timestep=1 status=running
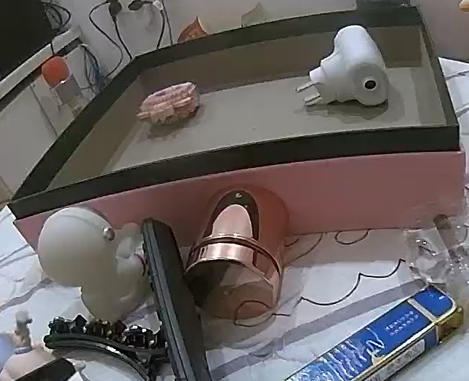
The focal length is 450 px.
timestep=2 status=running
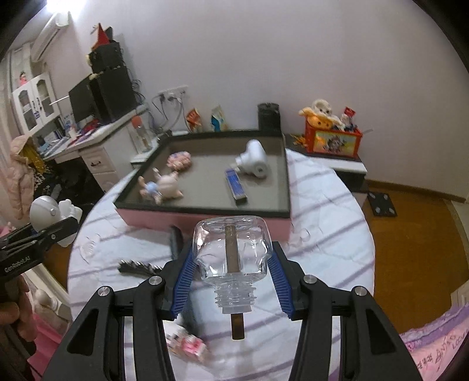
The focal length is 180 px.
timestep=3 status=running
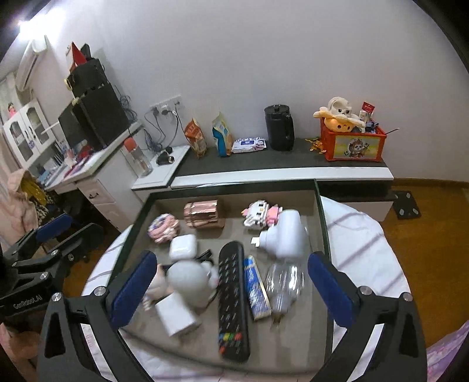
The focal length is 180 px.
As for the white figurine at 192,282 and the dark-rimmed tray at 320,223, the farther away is the dark-rimmed tray.
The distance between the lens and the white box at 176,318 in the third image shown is 18.0 cm.
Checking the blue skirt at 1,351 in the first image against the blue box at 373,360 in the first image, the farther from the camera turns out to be the blue skirt.
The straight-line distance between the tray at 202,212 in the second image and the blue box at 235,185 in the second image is 9.6 cm.
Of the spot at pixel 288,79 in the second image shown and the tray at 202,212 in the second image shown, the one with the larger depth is the spot at pixel 288,79 in the second image shown.
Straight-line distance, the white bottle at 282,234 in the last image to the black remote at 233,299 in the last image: 9.3 cm.
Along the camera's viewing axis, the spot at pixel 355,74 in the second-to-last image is 70.5 cm out.
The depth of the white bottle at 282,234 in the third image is 19.5 cm.
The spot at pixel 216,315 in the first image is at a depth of 22.0 cm.
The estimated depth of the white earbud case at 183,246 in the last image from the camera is 25.4 cm.
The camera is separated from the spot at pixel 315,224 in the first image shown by 24.0 cm.
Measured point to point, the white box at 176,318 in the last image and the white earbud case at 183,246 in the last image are 10.6 cm apart.
